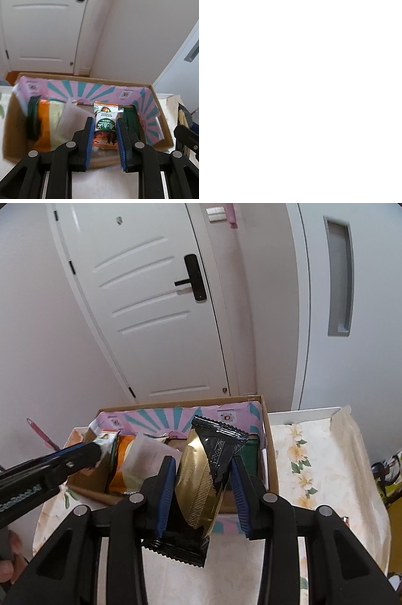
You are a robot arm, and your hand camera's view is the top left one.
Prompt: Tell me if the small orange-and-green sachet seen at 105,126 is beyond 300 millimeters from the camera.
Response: No

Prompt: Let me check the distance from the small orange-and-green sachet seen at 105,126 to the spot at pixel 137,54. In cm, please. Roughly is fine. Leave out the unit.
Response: 44

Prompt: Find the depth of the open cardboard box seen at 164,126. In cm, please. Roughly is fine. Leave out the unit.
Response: 25

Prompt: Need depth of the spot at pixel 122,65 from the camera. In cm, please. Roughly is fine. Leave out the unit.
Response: 63

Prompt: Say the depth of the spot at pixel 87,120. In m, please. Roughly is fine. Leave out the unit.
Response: 0.12

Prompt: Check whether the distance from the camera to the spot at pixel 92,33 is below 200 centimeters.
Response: Yes

